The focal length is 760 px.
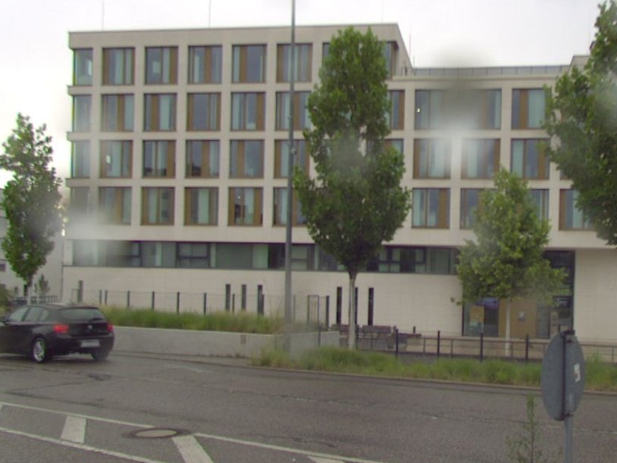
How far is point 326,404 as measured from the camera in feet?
37.7

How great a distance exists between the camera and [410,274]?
2290 inches

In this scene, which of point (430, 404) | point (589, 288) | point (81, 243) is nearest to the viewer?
point (430, 404)

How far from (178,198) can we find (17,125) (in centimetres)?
2833

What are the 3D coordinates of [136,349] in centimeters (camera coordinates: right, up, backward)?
(-474, -320, -2157)

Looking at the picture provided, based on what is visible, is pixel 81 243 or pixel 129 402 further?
pixel 81 243

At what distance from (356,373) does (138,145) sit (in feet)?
143

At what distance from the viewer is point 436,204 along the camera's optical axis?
51.2 metres

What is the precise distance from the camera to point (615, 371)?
14006mm

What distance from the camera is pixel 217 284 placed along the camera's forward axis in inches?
2140

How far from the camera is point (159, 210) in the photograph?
56.0 meters

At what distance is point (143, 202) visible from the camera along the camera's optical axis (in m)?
56.2

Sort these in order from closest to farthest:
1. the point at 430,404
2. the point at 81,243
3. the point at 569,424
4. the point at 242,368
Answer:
the point at 569,424, the point at 430,404, the point at 242,368, the point at 81,243

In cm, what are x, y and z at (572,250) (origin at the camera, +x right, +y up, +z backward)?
(1795, -125, -5047)

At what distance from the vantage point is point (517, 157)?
166ft

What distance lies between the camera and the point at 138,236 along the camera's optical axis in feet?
183

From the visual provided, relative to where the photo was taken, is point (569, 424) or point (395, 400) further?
point (395, 400)

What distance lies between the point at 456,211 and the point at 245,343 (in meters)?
33.4

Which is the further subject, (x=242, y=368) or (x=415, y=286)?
(x=415, y=286)

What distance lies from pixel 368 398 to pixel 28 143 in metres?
18.8

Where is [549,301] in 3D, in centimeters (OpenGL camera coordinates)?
(889, -250, -2738)

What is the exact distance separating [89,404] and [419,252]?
1686 inches

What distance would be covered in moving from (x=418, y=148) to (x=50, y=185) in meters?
29.9
